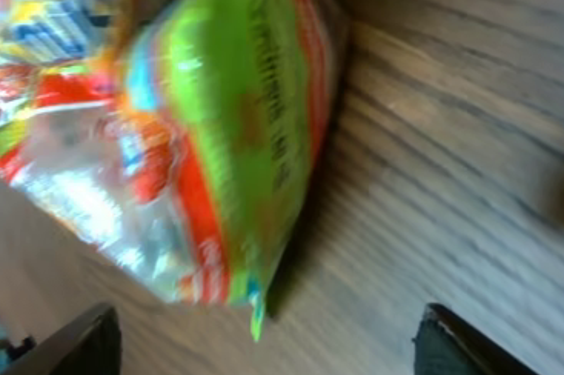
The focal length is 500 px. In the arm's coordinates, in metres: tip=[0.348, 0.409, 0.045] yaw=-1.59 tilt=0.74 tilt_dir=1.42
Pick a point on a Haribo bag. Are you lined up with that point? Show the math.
Haribo bag: at (119, 34)
Where the gripper would land, going straight down: (398, 231)
Offset right in the image ≈ -0.049 m
Offset up in the image ≈ 0.051 m
Image right, in the arm's axes = (cos(yaw), sin(yaw)) = (cos(-1.59), sin(-1.59)) = (-0.019, -1.000)
Image up, in the arm's axes = (-sin(yaw), cos(yaw)) = (1.000, -0.019)
Move = offset right × image right + offset up × image up = -0.049 × (-0.019, -1.000) + 0.051 × (1.000, -0.019) = (0.052, 0.048) m
Goal = tip + move = (0.348, 0.409) + (0.052, 0.048) = (0.400, 0.457) m
Length of the move = √(0.052² + 0.048²) = 0.071 m
Lined up (within 0.02 m)? 0.071 ≥ 0.02, so no
